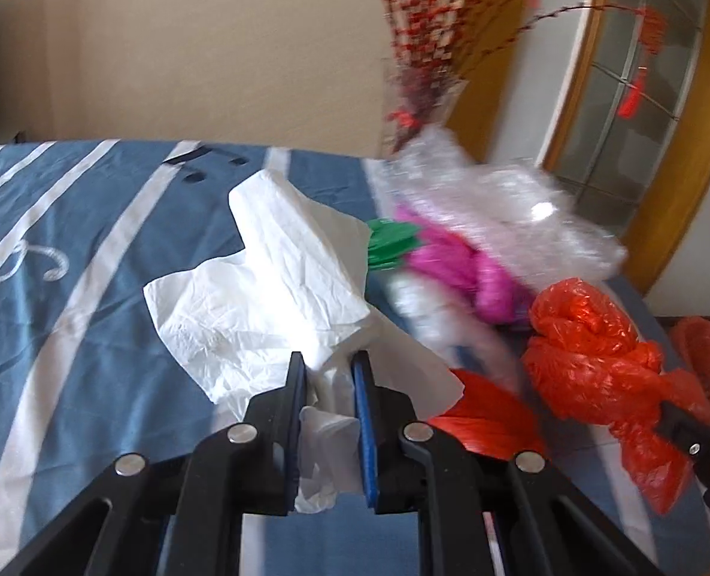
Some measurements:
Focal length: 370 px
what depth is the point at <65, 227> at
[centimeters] ~27.4cm
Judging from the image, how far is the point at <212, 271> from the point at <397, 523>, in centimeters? ~15.4cm
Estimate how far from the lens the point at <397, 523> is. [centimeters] ~16.3cm
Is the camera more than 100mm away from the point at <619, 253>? yes
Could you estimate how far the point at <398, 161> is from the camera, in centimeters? ~24.5cm
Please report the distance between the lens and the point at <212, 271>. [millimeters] ~137mm
